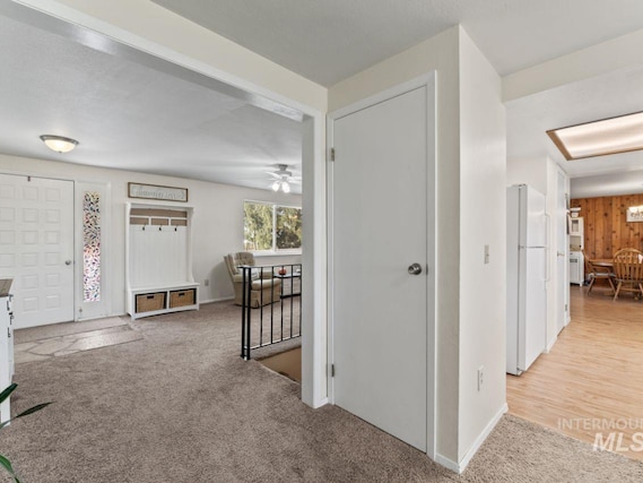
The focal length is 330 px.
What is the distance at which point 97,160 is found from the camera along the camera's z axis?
175 inches

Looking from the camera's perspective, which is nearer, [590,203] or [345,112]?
[345,112]

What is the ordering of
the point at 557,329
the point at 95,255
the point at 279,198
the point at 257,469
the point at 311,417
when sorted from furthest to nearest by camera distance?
the point at 279,198
the point at 95,255
the point at 557,329
the point at 311,417
the point at 257,469

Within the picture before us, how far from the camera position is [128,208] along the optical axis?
16.2 feet

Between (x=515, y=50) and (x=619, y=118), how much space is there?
1550mm

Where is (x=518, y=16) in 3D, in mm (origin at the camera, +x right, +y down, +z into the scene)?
(982, -1123, 1616)

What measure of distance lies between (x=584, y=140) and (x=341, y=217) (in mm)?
2987

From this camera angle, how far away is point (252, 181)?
597 cm

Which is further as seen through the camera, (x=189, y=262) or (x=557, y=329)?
(x=189, y=262)

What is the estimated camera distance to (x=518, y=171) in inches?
151

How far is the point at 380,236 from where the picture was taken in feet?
6.65

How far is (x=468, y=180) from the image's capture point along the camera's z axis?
1.77 metres

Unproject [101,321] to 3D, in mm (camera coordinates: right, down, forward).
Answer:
(-3118, 1134, 4680)

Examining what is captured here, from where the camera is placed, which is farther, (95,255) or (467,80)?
(95,255)

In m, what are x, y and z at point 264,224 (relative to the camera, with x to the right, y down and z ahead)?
(-1.21, -0.37, 7.02)

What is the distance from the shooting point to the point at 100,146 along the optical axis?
380 cm

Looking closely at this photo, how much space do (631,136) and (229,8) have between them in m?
3.90

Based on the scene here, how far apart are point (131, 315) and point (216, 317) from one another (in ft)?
3.91

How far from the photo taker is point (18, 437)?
1988 millimetres

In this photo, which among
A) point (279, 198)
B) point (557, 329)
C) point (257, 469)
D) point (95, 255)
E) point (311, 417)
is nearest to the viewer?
point (257, 469)

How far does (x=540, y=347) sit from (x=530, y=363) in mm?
410

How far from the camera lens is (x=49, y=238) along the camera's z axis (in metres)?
4.49

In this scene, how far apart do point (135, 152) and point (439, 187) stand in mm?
3773
